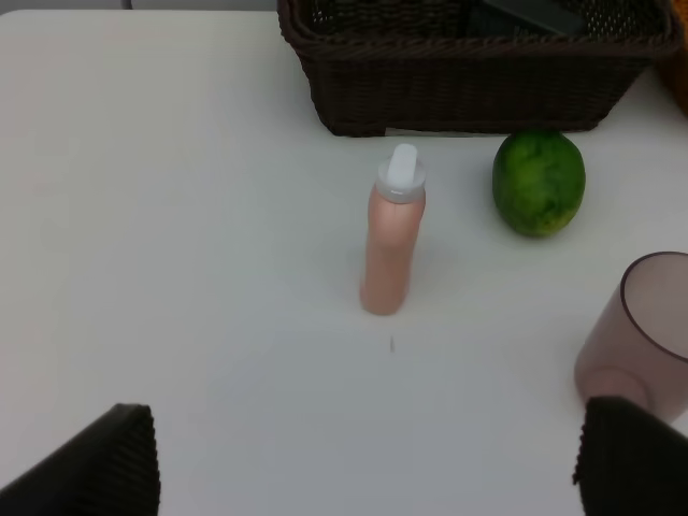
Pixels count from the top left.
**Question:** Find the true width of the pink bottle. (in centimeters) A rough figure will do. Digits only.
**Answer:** 3

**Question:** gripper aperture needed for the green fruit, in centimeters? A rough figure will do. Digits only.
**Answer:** 6

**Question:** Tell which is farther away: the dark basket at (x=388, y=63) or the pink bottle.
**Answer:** dark basket

